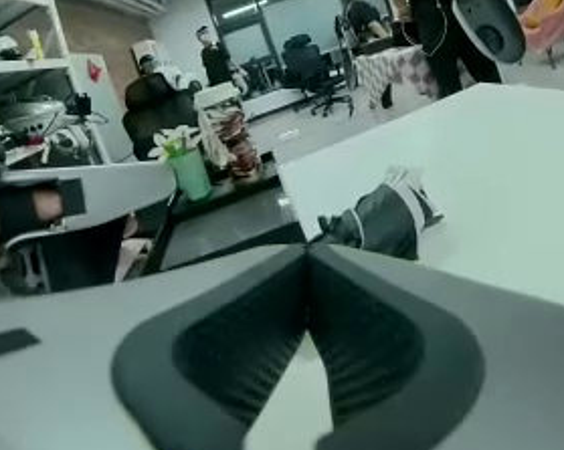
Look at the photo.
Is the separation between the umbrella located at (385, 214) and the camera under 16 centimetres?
No.
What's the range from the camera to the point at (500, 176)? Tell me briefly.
Somewhere near 34.8 centimetres.
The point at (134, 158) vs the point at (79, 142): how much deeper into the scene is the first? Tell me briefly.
The point at (134, 158) is farther by 77.0 centimetres.
